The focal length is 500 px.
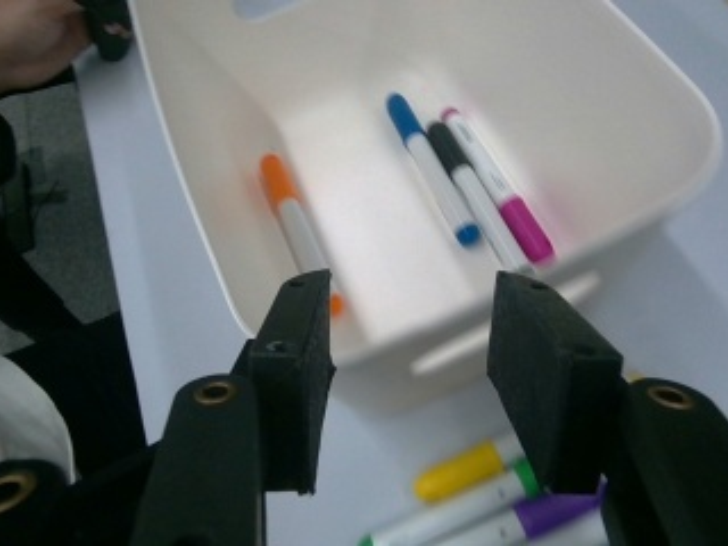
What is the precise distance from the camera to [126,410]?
41.9cm

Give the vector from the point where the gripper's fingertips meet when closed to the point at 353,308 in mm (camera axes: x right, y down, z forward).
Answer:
(-15, 16, 199)

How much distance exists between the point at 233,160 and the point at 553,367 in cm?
29.4

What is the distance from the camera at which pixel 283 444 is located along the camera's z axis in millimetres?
73

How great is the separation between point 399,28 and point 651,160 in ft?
0.71

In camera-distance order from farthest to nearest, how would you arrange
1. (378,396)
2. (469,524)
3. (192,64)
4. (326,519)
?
(192,64) > (326,519) > (469,524) > (378,396)

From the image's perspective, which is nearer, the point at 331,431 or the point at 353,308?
the point at 331,431

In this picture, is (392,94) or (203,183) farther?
(392,94)

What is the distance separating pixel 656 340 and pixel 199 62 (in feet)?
1.05

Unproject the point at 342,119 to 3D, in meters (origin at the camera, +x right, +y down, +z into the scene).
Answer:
(-0.016, -0.117, 0.376)

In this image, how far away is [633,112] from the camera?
20.7cm

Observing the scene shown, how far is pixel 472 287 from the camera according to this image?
30.2 cm

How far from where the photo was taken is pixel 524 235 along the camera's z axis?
297mm

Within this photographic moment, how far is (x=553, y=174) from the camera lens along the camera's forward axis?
0.29m

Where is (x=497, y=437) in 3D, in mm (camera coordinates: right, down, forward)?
(71, 88, 262)

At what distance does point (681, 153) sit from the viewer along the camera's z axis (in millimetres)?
184

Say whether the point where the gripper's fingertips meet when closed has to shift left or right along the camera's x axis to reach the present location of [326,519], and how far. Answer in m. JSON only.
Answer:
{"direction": "left", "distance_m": 0.029}

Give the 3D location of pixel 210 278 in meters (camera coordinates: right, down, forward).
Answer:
(-0.106, 0.004, 0.342)

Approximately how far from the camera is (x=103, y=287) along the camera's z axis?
1188mm

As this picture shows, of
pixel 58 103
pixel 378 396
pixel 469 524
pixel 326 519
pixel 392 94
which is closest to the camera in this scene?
pixel 378 396

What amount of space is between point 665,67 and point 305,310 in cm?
17.5

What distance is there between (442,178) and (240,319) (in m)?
0.20

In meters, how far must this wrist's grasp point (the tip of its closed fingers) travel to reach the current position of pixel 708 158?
0.12

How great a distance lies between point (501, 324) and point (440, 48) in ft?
1.01

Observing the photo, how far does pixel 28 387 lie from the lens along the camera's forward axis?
408 millimetres

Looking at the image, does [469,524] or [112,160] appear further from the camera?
[112,160]

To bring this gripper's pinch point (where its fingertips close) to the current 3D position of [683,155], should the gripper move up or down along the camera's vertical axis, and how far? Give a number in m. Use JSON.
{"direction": "up", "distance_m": 0.050}
